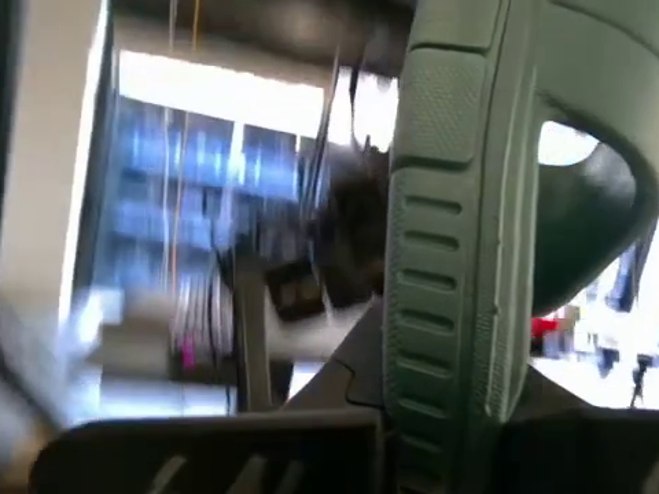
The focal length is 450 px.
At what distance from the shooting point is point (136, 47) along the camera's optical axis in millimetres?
3253

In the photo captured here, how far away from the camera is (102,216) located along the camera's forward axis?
11.505 feet

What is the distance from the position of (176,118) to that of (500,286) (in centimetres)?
363.4

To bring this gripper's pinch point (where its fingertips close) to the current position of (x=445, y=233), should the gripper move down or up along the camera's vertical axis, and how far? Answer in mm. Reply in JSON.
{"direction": "up", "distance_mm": 21}

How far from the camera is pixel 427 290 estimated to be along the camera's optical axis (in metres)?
0.063

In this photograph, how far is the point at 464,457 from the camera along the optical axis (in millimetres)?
61

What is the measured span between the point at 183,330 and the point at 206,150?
252.5 cm

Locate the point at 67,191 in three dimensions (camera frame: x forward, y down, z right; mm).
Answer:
(3252, -382, -1791)

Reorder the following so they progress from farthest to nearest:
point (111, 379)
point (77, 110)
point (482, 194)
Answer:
point (77, 110) > point (111, 379) > point (482, 194)

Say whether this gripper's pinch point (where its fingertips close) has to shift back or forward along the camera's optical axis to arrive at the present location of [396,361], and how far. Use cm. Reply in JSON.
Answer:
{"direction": "back", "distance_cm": 4.3}

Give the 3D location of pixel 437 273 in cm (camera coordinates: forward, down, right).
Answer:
(6.2, 0.4, 1.5)

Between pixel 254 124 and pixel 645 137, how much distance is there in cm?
348.1

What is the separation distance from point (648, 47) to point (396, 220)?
5.1 centimetres

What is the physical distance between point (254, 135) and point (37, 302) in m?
1.956

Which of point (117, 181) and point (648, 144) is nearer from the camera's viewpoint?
point (648, 144)

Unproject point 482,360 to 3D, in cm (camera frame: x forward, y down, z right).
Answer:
(6.0, 1.6, 2.1)

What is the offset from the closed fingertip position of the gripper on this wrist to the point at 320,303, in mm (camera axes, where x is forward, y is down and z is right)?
(308, 34, -29)

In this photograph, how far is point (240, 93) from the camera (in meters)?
3.345

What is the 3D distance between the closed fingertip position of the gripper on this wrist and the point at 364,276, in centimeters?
28.9

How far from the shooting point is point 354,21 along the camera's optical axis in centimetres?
325.7

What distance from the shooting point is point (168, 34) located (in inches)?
127.82

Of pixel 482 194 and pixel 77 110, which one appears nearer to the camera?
pixel 482 194

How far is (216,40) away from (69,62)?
0.949 metres

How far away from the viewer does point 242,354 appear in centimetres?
65.9

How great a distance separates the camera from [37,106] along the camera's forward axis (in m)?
3.116

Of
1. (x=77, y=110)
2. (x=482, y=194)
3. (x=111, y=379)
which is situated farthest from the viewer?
(x=77, y=110)
